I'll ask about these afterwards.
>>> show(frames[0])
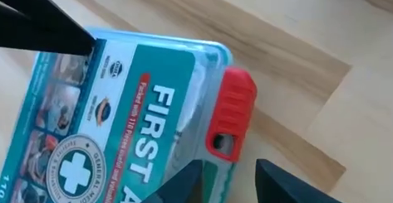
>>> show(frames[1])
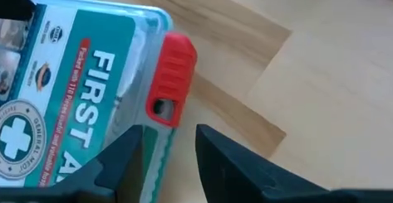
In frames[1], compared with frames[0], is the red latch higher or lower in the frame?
higher
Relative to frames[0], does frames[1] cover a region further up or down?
down
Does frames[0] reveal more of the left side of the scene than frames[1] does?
yes
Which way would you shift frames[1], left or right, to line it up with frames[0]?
right
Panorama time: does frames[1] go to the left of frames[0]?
no
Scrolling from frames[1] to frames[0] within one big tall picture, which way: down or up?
up
